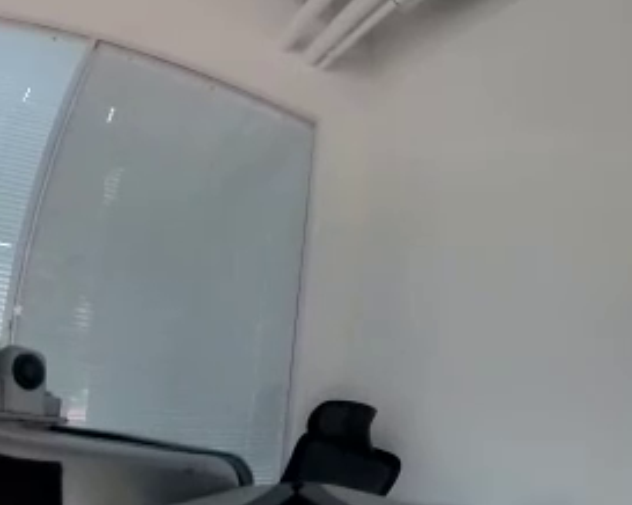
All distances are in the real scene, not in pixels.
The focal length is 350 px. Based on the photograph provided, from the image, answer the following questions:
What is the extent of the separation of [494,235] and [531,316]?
0.359m

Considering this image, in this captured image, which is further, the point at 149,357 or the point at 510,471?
the point at 149,357

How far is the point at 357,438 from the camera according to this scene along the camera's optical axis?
4.160ft

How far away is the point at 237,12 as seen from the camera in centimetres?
196.1

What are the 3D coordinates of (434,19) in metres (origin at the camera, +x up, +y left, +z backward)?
(1.402, -0.705, -1.916)

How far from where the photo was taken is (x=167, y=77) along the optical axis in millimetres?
1635

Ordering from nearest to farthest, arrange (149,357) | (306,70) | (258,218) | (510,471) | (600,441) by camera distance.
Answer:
1. (600,441)
2. (510,471)
3. (149,357)
4. (258,218)
5. (306,70)

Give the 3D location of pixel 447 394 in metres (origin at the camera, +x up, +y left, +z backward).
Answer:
(-0.557, -0.541, -1.285)

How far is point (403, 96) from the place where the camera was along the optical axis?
200.6cm

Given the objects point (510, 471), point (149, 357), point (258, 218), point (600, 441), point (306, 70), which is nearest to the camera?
point (600, 441)

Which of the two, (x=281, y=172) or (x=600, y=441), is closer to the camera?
(x=600, y=441)

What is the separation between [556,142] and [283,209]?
1.261 meters

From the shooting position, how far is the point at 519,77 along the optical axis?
135.1cm

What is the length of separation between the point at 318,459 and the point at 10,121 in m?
2.047

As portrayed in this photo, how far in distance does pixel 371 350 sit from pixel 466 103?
1.299 metres

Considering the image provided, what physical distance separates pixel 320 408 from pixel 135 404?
836 millimetres

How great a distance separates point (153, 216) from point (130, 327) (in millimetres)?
496

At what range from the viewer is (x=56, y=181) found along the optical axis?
4.127 feet

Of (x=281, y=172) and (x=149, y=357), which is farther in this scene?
(x=281, y=172)

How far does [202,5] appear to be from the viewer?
72.33 inches

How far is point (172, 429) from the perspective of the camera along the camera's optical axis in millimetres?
1286

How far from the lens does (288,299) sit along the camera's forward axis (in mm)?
1733

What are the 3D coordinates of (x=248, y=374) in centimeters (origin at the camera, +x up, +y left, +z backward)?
(-56.6, 31.4, -154.3)
